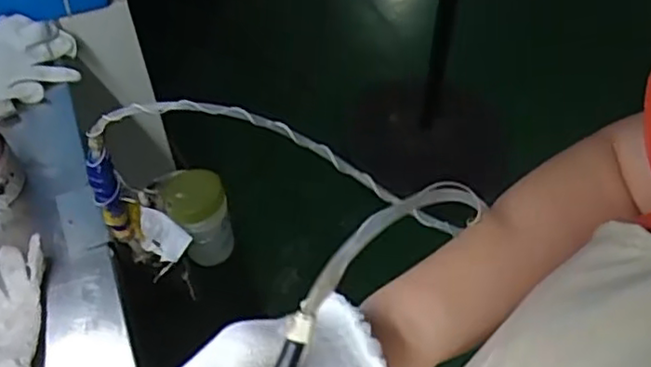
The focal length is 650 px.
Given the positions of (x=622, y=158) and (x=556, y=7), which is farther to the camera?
(x=556, y=7)

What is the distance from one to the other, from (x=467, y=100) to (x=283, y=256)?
0.738m

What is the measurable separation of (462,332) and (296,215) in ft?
3.576

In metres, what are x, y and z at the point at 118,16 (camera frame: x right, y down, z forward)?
(-0.314, -0.253, 0.965)

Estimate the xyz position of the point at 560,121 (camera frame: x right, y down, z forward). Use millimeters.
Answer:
(711, -189, 1966)

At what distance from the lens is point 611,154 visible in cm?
36.8

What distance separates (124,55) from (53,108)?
0.642ft

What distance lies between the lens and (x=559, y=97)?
1859 millimetres

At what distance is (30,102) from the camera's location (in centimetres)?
84.4

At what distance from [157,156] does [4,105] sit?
389 mm

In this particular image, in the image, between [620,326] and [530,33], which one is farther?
[530,33]

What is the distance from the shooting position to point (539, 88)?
181.7cm

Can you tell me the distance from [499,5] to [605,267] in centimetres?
126.4

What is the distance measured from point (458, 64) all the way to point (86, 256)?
46.37 inches

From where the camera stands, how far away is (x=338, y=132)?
1.801m

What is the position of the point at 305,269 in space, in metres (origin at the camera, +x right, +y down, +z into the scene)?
(-0.046, 0.194, 1.491)

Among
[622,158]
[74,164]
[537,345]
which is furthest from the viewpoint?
[74,164]

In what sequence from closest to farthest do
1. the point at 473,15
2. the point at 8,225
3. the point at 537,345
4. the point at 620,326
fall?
the point at 620,326 < the point at 537,345 < the point at 8,225 < the point at 473,15

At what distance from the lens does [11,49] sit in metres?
0.841

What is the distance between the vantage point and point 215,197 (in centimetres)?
78.7

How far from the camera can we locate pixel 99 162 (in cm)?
61.9

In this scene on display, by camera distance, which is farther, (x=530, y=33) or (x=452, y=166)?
(x=452, y=166)

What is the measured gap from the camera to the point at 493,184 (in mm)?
1990
